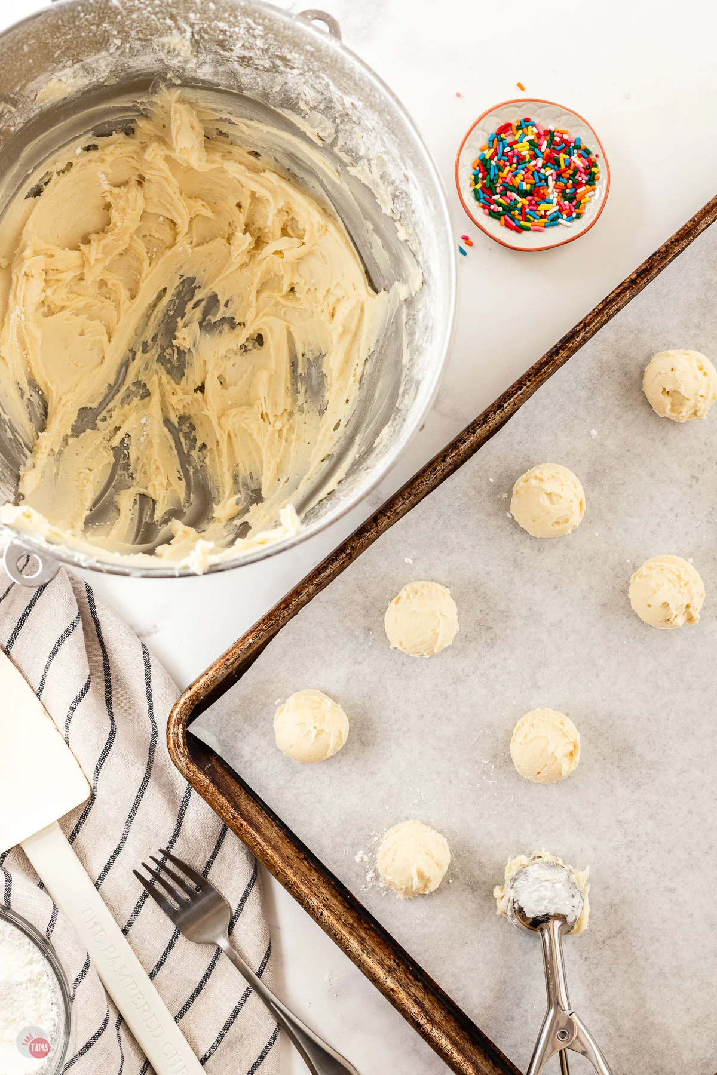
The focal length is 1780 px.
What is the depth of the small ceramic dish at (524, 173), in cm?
96.2
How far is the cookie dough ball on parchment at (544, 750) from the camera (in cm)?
91.4
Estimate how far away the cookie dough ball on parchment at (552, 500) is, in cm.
92.4
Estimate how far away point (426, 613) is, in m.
0.920
